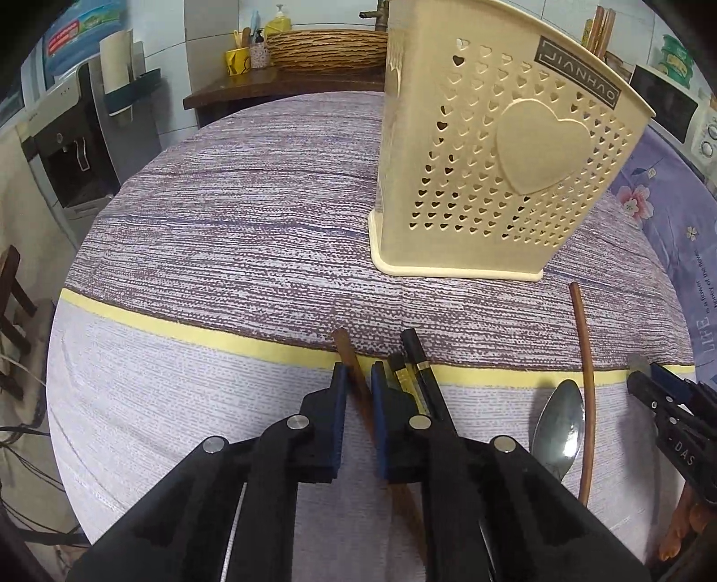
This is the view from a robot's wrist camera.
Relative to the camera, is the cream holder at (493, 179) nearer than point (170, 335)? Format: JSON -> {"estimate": true}
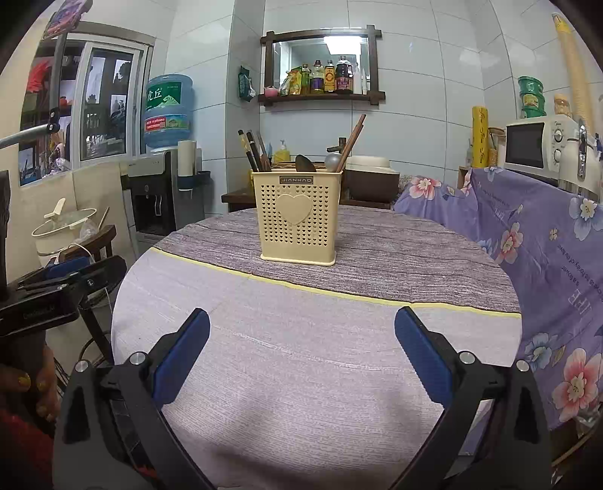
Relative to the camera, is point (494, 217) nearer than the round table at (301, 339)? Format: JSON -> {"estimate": false}
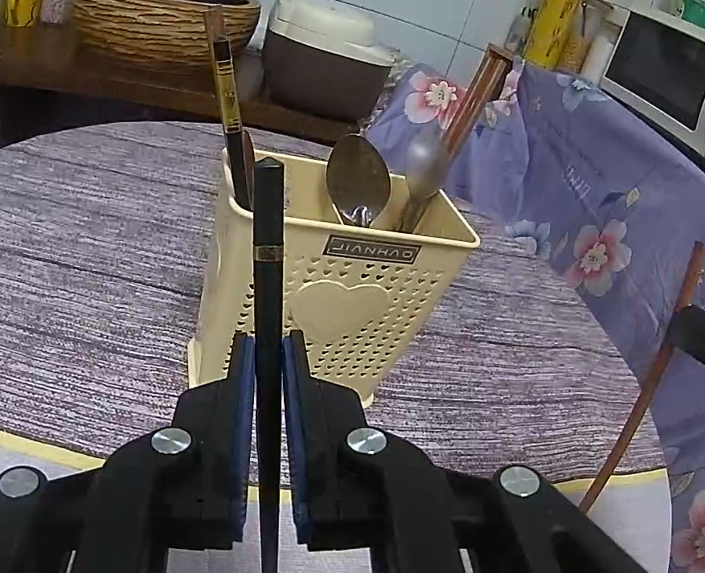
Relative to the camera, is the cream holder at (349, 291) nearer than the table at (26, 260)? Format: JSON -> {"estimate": true}
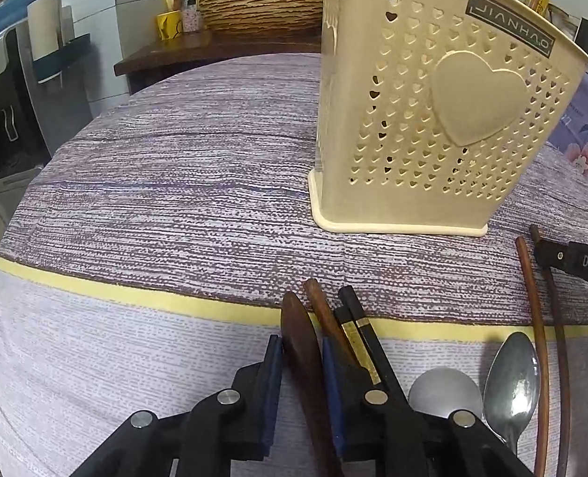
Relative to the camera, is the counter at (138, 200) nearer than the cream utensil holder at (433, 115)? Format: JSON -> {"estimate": false}
